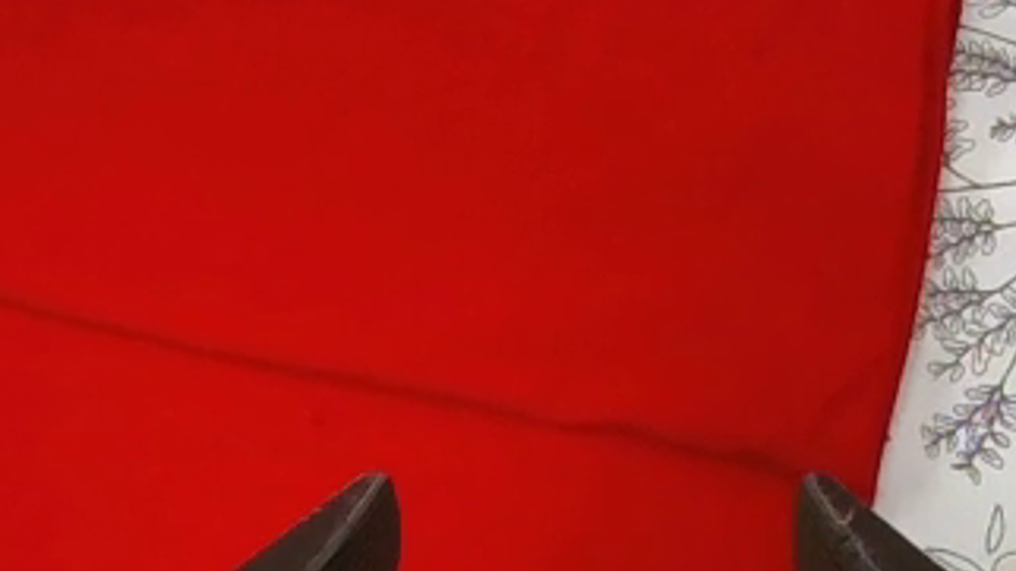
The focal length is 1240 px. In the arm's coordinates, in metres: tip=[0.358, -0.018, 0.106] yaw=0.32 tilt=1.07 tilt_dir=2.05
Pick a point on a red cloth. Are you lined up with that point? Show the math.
Red cloth: at (39, 250)
Going straight down, the gripper lands at: (736, 528)
Offset right in the image ≈ -0.165 m
Offset up in the image ≈ 0.066 m
Image right, in the arm's axes = (cos(yaw), sin(yaw)) = (cos(0.32), sin(0.32)) = (0.949, 0.315)
Image up, in the arm's axes = (-sin(yaw), cos(yaw)) = (-0.315, 0.949)
Move = offset right × image right + offset up × image up = -0.165 × (0.949, 0.315) + 0.066 × (-0.315, 0.949) = (-0.177, 0.011) m
Target = tip + move = (0.358, -0.018) + (-0.177, 0.011) = (0.181, -0.007) m
Length of the move = √((-0.177)² + 0.011²) = 0.177 m
Lined up (within 0.02 m)? 0.177 ≥ 0.02, so no
